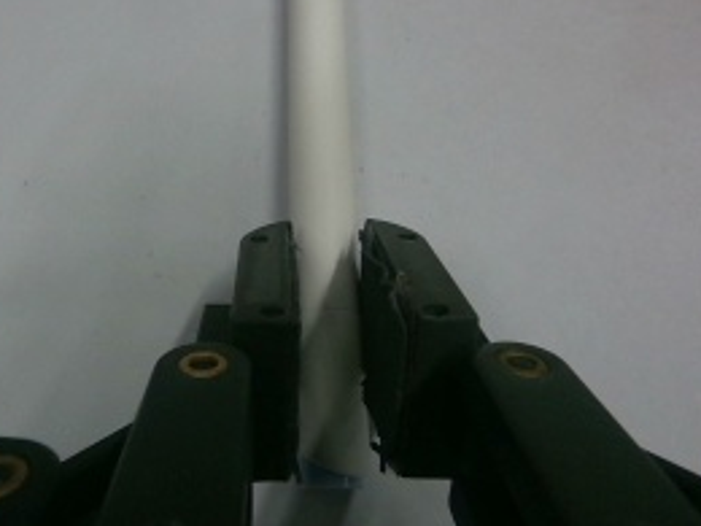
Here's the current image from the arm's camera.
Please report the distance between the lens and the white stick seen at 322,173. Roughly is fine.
About 10cm from the camera.
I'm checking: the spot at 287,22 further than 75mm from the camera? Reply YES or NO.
YES.
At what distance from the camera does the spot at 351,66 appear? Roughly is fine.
Somewhere near 13cm.
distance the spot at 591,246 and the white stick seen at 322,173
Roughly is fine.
Straight line: 6cm.
